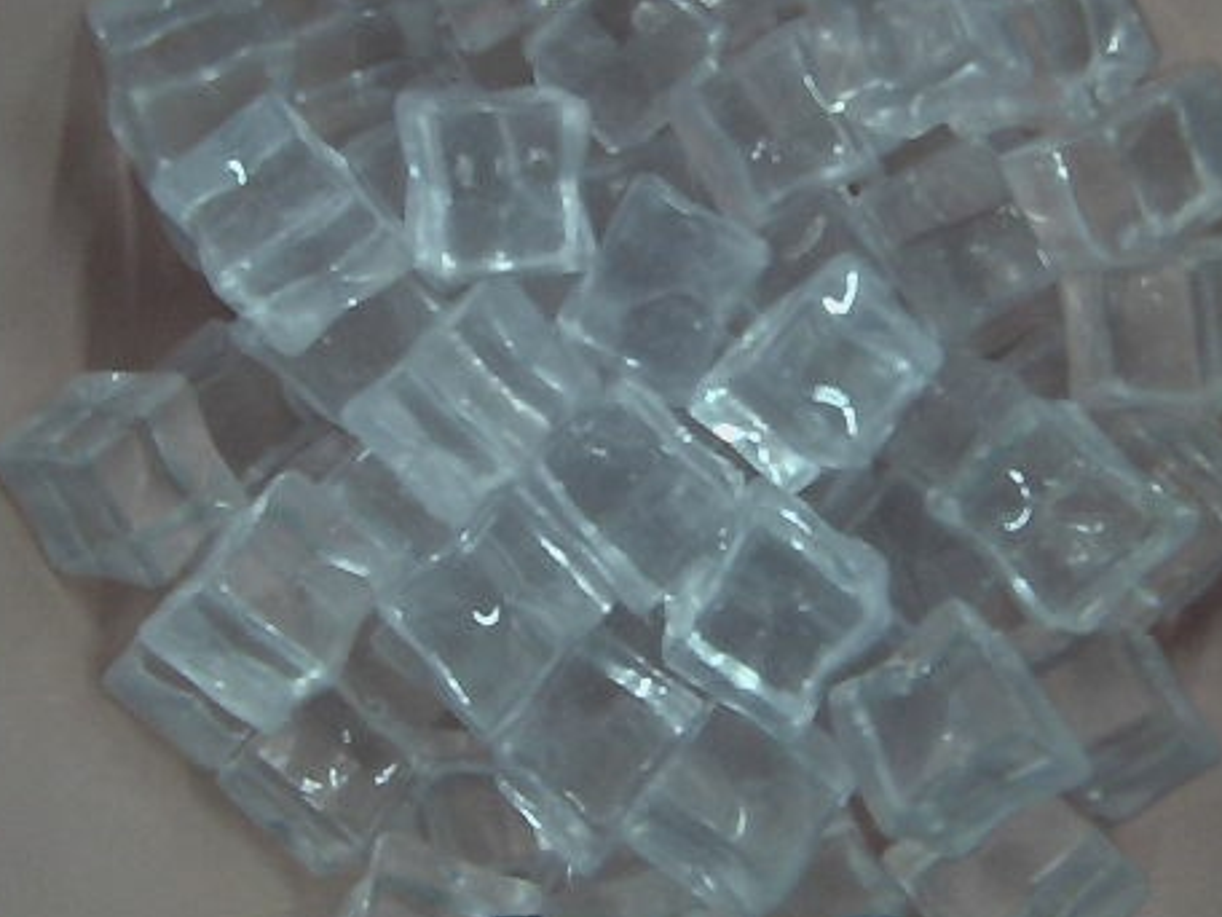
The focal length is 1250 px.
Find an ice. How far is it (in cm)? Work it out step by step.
Pixel: (113, 473)
Edge pixels: (68, 386), (178, 570)
Apparent size = sqrt((178 - 68)**2 + (570 - 386)**2) = 214 px
Actual size ~ 3.0 cm
Depth = focal length * actual size / apparent size = 1250 * 3.0 / 214 = 17.5 cm
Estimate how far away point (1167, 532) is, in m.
0.159
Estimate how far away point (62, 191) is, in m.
0.165
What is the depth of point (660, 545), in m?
0.163
